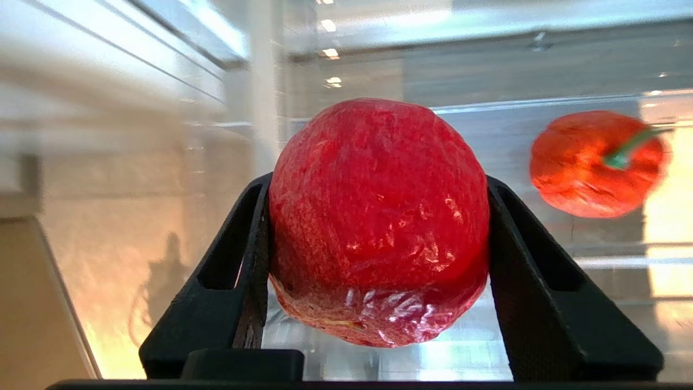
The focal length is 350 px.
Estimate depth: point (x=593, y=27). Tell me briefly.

About 34.9cm.

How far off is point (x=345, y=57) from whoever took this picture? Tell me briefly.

It's about 37.8cm away.

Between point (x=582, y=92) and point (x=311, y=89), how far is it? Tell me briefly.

27.8cm

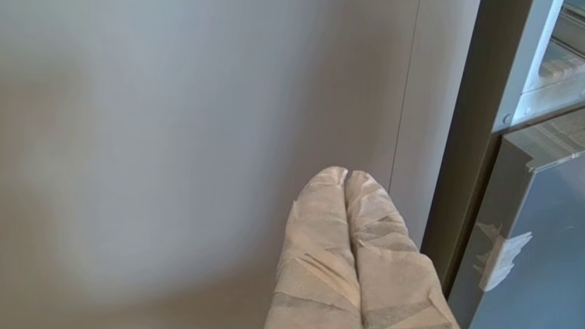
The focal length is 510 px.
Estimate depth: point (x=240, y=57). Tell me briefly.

About 37.2cm.

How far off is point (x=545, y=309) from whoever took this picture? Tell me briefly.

It's about 75.9cm away.

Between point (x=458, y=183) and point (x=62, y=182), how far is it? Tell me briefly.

42.8cm

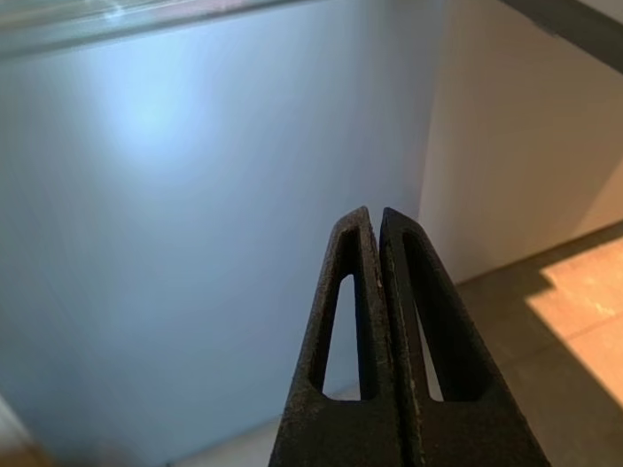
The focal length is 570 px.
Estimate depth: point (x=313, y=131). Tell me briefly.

About 67.9cm.

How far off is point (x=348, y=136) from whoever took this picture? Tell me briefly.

It's about 70.8cm away.

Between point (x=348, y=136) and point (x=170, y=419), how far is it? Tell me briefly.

54.0cm

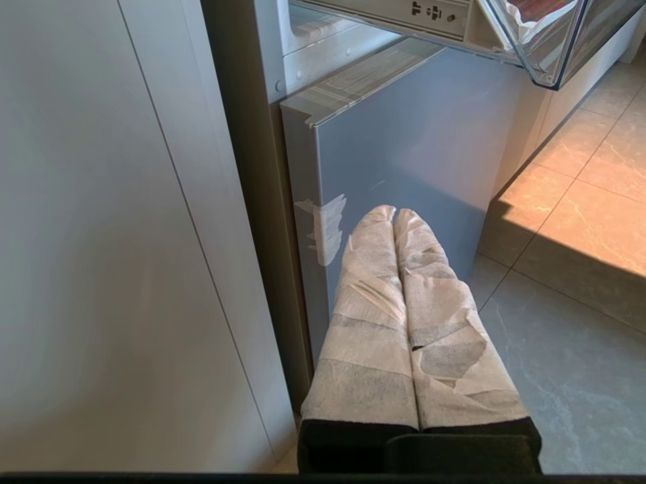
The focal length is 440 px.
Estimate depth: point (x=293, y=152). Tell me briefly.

About 46.4cm.

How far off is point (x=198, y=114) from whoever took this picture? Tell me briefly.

It's about 41.5cm away.

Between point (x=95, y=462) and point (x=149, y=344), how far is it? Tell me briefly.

14.9cm

